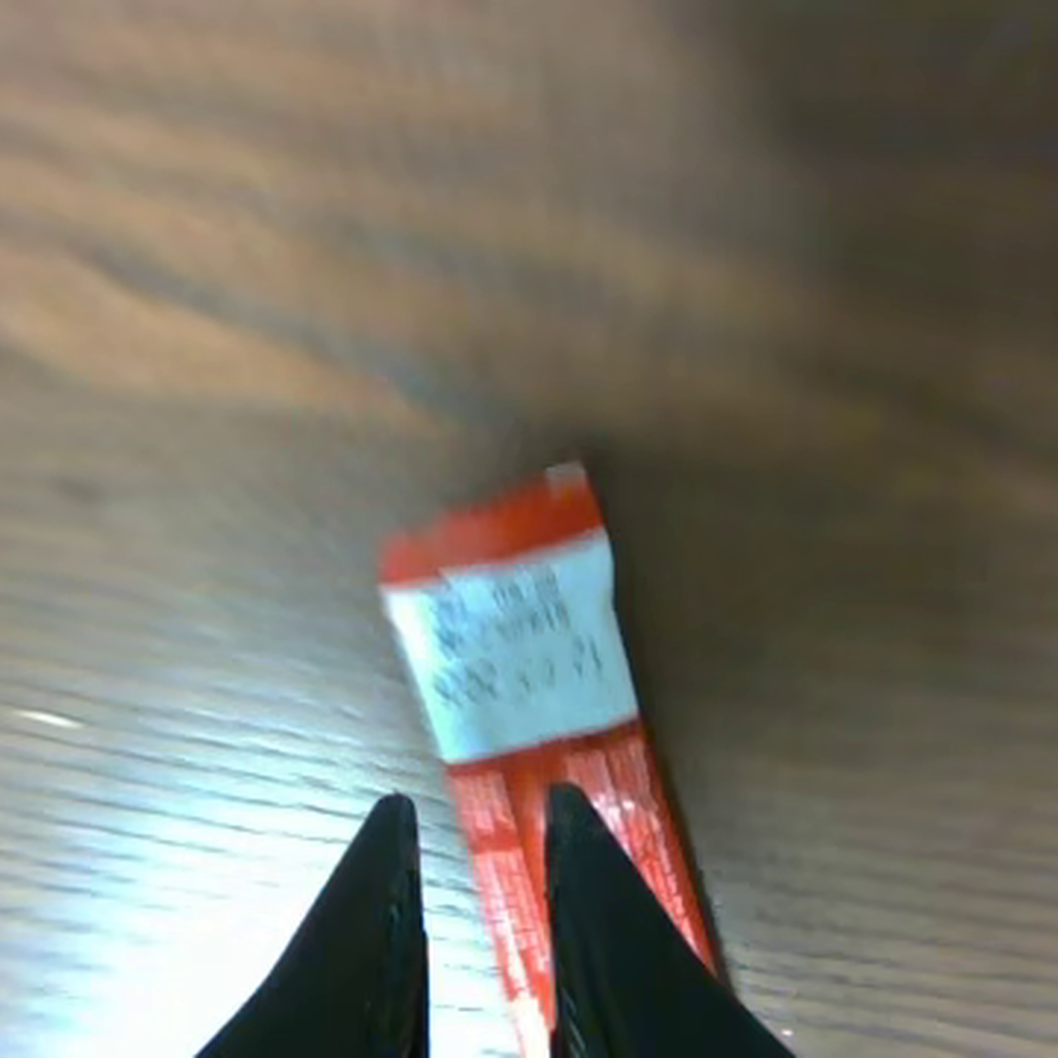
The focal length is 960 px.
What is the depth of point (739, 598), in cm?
13.9
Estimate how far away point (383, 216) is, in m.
0.147
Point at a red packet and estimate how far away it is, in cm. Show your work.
Location: (498, 577)
Endpoints: (454, 791), (645, 733)
Apparent size = sqrt((645 - 454)^2 + (791 - 733)^2) = 200 px
Physical size: about 2.8 cm
Distance from the camera = focal length * physical size / apparent size = 960 * 2.8 / 200 = 13.4 cm
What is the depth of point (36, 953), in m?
0.144
